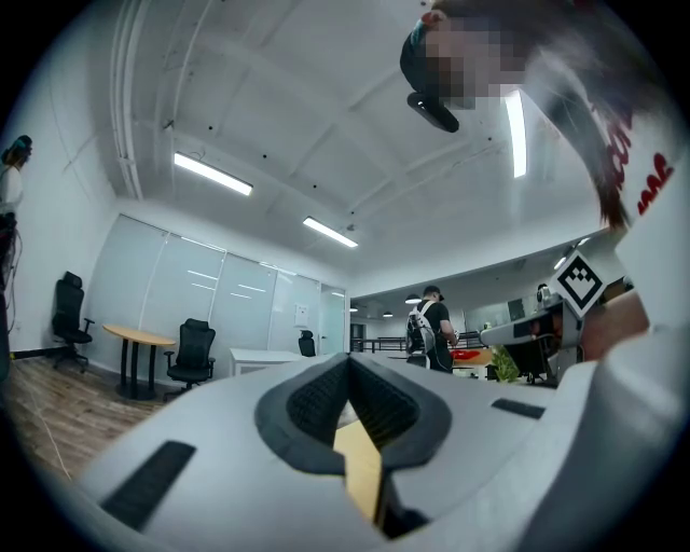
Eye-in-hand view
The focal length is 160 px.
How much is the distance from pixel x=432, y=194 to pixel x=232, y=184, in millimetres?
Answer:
3486 mm
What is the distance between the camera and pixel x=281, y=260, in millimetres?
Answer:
It's roughly 3286 mm from the lens.
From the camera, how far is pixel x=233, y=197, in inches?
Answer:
About 108.1 in from the camera.
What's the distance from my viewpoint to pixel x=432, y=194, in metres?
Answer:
It's about 2.878 m away.
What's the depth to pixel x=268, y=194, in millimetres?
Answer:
Somewhere near 2823 mm.
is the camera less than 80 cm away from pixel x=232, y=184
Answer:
No
